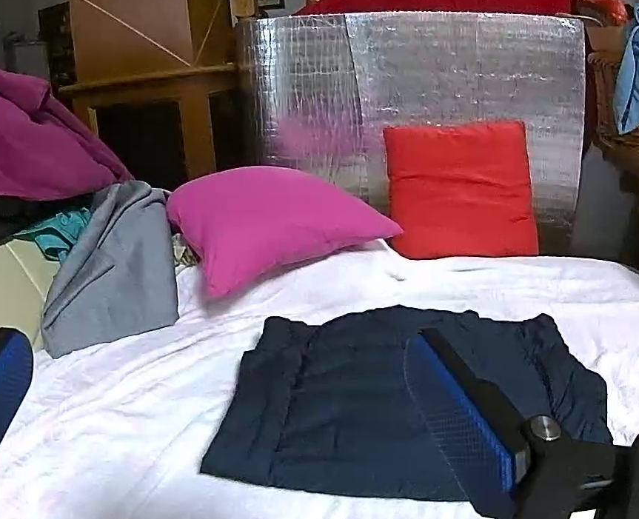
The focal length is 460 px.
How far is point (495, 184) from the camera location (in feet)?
3.51

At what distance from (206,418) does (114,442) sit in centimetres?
12.4

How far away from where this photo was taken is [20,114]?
66.9 centimetres

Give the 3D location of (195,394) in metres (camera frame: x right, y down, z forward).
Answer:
(-0.165, 0.193, 0.600)

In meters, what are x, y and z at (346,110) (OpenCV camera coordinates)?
(0.082, -0.396, 1.185)

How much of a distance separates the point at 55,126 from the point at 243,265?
0.48 metres

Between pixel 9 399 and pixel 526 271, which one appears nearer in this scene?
pixel 9 399

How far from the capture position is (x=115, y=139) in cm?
109.3

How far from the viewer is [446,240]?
1035 mm

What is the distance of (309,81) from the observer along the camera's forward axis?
1161 mm

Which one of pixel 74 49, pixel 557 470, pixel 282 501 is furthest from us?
pixel 74 49

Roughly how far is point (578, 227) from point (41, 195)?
53.94 inches

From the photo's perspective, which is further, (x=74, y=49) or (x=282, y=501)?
(x=74, y=49)

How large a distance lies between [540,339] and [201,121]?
889 mm

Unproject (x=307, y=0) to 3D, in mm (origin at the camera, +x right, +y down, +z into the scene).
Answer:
(-4, -710, 1118)

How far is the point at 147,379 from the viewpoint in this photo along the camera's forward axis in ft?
2.05

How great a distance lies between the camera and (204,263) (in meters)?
0.76

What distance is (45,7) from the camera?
11.644 feet

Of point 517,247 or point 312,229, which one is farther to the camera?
point 517,247

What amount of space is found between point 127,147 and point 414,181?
75.3cm

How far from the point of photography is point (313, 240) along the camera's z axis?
0.81 meters

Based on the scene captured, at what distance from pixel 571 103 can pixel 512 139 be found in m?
0.21

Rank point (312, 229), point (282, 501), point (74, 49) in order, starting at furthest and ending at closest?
1. point (74, 49)
2. point (312, 229)
3. point (282, 501)
